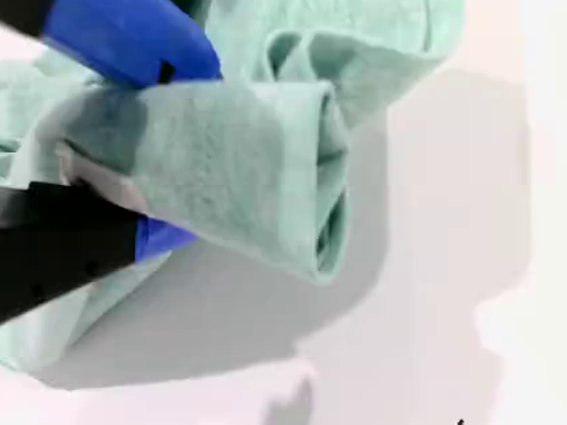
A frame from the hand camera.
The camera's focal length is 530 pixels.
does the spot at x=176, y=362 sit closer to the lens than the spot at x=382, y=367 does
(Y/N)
N
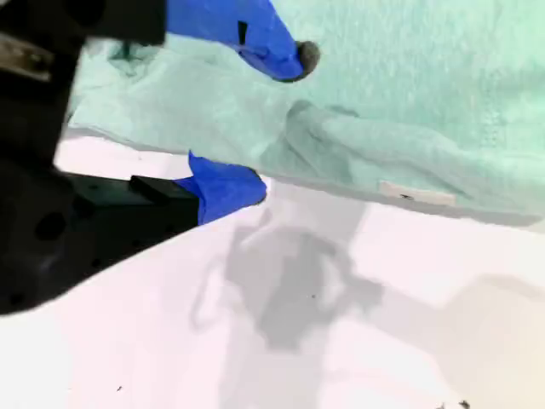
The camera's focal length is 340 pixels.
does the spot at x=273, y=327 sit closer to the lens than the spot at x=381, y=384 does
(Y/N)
N
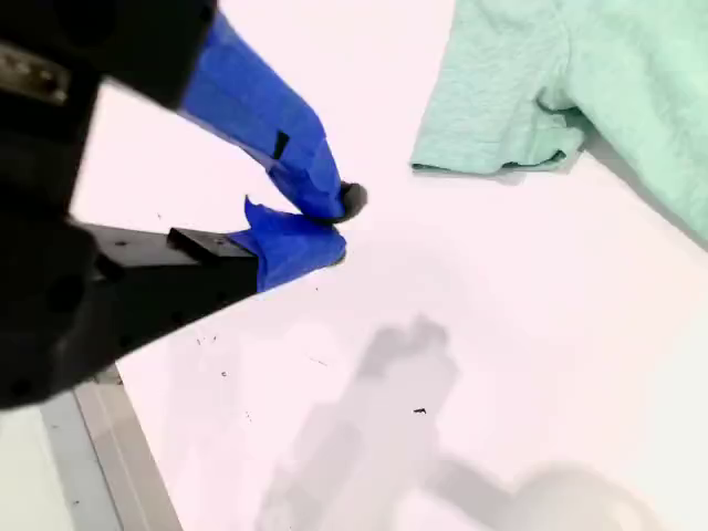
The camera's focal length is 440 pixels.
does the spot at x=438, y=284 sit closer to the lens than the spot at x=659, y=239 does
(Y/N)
N
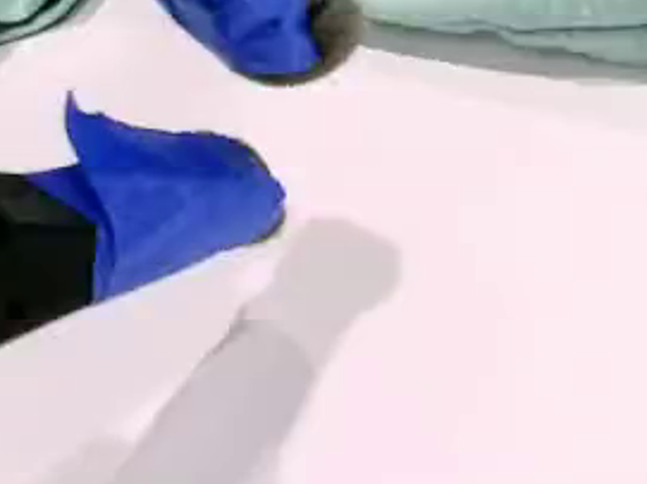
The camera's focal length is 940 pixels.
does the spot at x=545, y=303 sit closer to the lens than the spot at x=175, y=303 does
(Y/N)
Y
